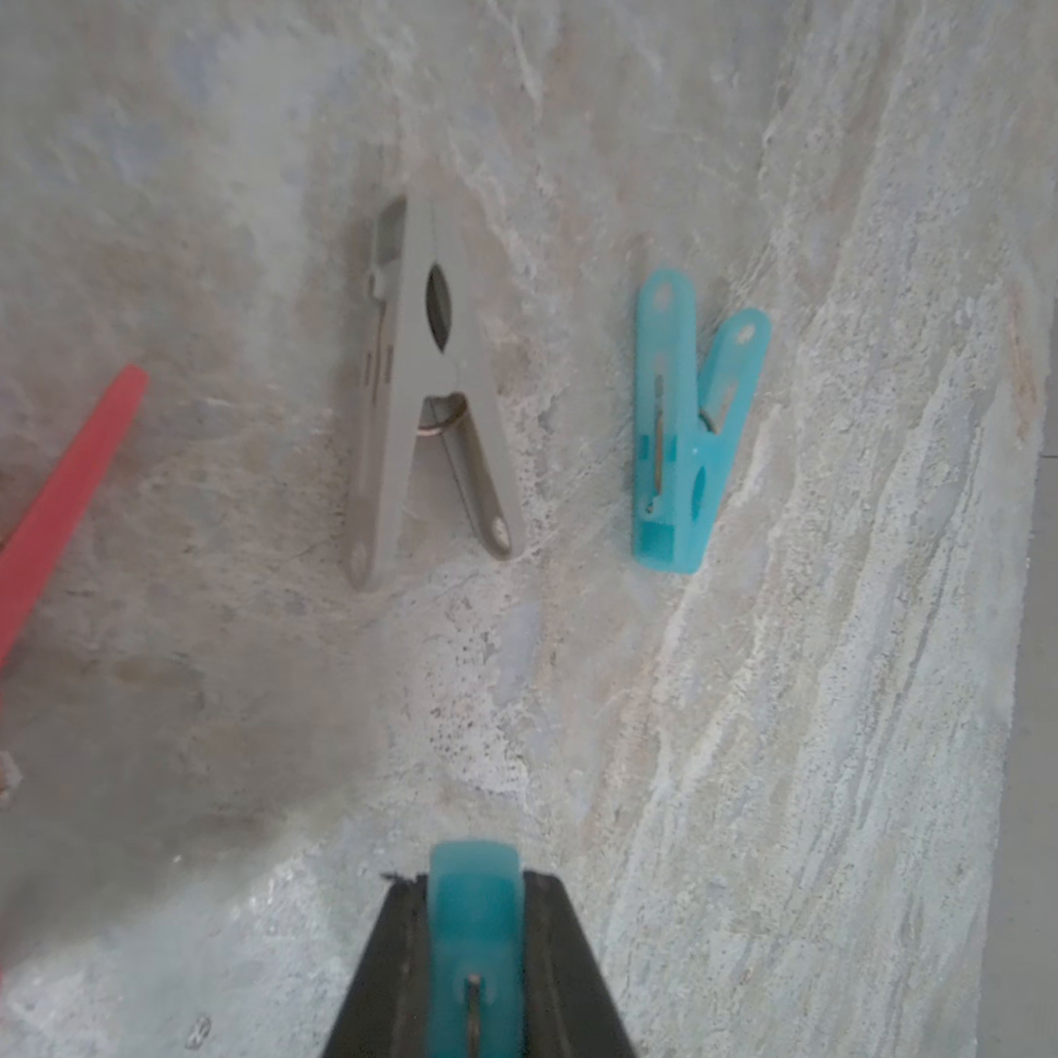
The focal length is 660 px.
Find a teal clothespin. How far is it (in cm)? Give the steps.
Position in the image: (459, 925)
Edge pixels: (430, 961), (522, 961)
Span in the image = 522 − 430 = 92 px
Real span ≈ 1.1 cm
Depth = focal length × real span ÷ span in the image = 660 × 1.1 ÷ 92 = 7.9 cm
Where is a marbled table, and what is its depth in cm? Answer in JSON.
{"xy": [729, 719], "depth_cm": 17.3}
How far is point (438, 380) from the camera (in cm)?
10.2
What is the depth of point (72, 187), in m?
0.085
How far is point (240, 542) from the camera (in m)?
0.101
